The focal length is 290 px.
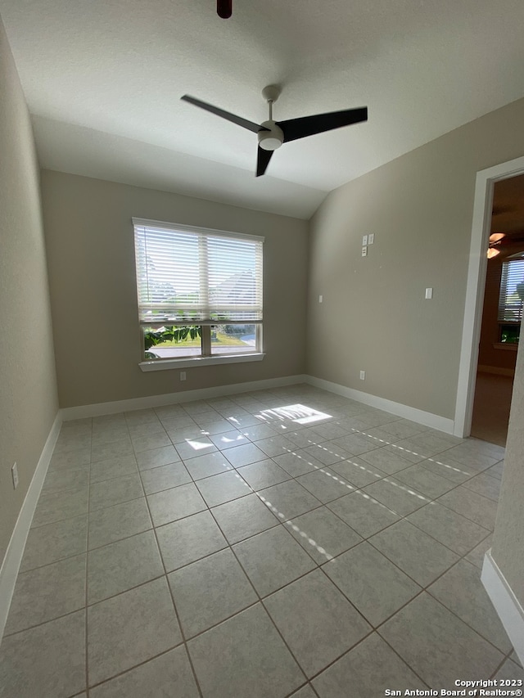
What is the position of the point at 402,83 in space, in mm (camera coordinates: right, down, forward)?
(1067, -2015, 2182)

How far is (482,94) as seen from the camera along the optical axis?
2275mm

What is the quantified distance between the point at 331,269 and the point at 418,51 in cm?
249

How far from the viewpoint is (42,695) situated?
936 millimetres

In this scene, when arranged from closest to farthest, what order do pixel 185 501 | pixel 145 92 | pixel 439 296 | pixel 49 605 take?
pixel 49 605, pixel 185 501, pixel 145 92, pixel 439 296

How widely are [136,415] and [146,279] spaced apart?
167cm

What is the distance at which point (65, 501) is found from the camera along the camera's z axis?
191 cm

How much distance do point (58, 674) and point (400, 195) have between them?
4290mm

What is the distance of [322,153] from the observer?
319 cm

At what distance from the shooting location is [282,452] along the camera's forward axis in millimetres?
2559

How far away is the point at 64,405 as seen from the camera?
3244 mm

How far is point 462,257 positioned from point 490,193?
1.83 feet

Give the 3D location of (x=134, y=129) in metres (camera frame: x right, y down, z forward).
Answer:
(-1.22, -2.10, 2.74)

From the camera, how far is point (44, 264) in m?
2.83

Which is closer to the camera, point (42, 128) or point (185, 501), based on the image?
point (185, 501)

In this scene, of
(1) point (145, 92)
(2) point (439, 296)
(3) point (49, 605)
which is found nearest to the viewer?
(3) point (49, 605)

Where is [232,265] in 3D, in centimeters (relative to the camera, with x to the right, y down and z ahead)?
(-43, -119, 410)

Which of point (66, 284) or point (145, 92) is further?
point (66, 284)

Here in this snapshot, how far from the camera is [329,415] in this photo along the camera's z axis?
3453mm

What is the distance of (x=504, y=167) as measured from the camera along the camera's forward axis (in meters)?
2.40

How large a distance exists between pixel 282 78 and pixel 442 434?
344 cm

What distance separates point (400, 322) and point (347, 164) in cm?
199

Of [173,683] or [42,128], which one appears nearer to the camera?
[173,683]
